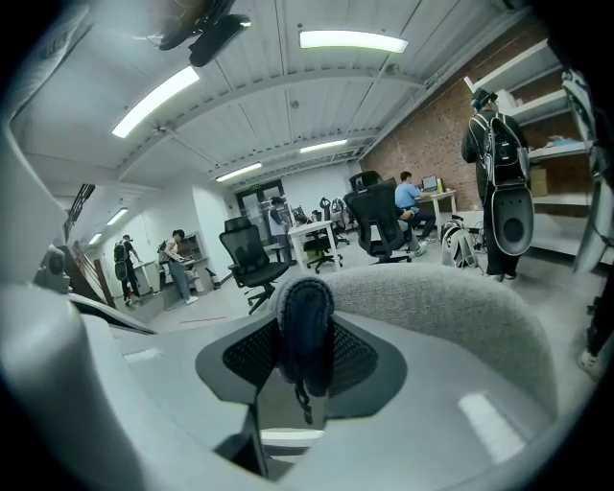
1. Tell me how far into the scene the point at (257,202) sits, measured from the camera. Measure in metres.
About 4.608 metres from the camera.
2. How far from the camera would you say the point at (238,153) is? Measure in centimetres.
It's roughly 291.5 centimetres from the lens.
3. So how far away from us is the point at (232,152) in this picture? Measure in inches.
Roughly 109.9 inches from the viewpoint.
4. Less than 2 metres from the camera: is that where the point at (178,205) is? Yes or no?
No
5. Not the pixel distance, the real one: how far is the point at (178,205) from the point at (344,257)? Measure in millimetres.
About 3686 millimetres apart.
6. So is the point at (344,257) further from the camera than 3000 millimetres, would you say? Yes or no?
No
